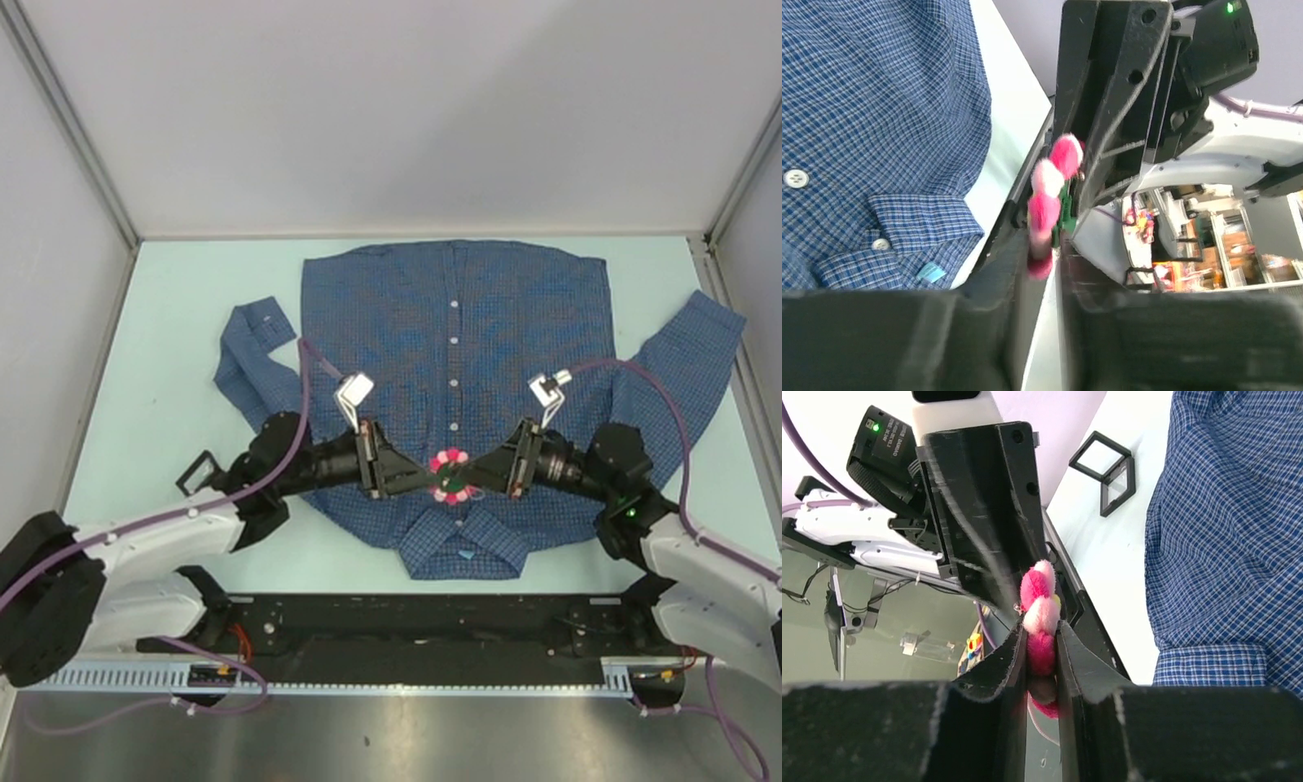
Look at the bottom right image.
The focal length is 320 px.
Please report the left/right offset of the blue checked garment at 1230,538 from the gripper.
Maybe 6 in right.
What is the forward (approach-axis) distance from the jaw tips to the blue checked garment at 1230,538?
About 5 in, forward only.
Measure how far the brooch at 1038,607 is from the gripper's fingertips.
It's 1 in.
